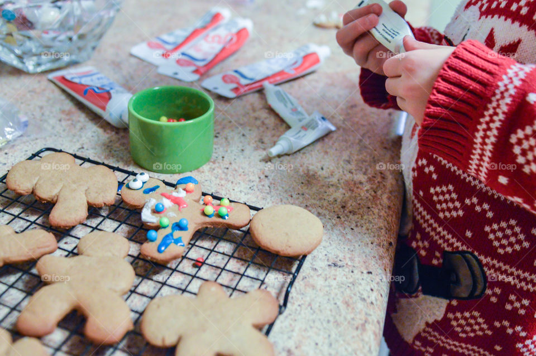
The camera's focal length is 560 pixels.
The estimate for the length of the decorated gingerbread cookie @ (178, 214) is 94 mm.
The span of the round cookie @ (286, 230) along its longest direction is 54 mm.
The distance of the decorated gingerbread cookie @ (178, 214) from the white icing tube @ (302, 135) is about 170 mm.
